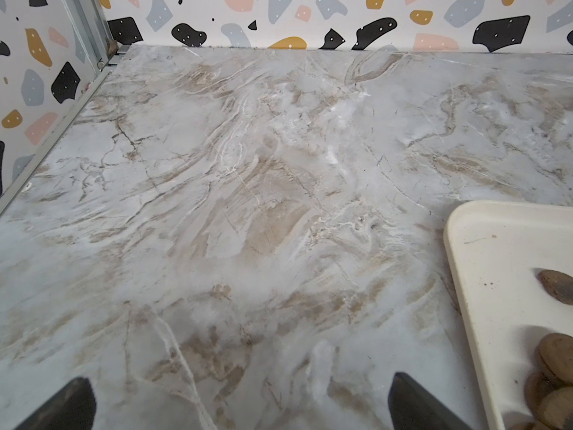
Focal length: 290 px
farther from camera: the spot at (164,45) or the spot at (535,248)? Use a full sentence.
Of the spot at (164,45) and the spot at (535,248), the more distant from the viewpoint is the spot at (164,45).

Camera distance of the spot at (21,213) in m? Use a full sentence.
The spot at (21,213) sits 0.206 m from the camera.

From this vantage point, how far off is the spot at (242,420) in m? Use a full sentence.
The camera sees the spot at (242,420) at a depth of 0.141 m.

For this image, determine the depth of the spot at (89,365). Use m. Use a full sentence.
Looking through the camera, the spot at (89,365) is about 0.147 m away.

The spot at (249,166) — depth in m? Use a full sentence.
The spot at (249,166) appears at a camera distance of 0.249 m.

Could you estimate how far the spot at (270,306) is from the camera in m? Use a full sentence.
The camera is separated from the spot at (270,306) by 0.178 m.

